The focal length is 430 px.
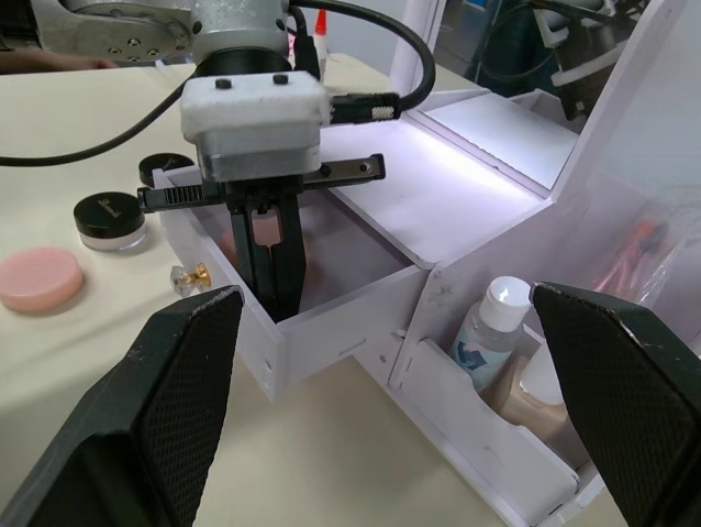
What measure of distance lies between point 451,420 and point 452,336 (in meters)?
0.054

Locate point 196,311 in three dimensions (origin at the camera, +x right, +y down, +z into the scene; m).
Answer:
(-0.027, 0.009, 0.076)

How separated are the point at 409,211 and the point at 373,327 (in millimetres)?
76

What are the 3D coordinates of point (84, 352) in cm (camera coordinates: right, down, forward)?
(-18.7, 6.3, 29.9)

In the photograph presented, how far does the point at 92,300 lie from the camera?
1.093 ft

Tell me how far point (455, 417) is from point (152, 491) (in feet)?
0.788

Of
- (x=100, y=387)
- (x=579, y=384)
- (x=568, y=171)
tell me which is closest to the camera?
(x=100, y=387)

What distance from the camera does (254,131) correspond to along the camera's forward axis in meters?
0.137

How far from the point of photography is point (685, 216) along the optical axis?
0.270 m

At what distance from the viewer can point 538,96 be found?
0.489 meters

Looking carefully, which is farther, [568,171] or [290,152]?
[568,171]

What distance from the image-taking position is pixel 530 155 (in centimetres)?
34.7

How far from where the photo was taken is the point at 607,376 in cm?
7.4

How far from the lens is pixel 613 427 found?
0.072 meters

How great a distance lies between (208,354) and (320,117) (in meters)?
0.092

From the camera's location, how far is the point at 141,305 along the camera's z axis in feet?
1.107

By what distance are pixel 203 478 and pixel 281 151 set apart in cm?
10.6

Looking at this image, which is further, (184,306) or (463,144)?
(463,144)

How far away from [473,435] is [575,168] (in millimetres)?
174

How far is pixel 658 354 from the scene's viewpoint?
6.5 cm

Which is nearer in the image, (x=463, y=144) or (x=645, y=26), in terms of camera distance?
(x=645, y=26)

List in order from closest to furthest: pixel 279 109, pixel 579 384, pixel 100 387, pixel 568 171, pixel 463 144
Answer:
pixel 100 387
pixel 579 384
pixel 279 109
pixel 568 171
pixel 463 144

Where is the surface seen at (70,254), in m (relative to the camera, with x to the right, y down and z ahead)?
(-0.228, -0.007, 0.346)
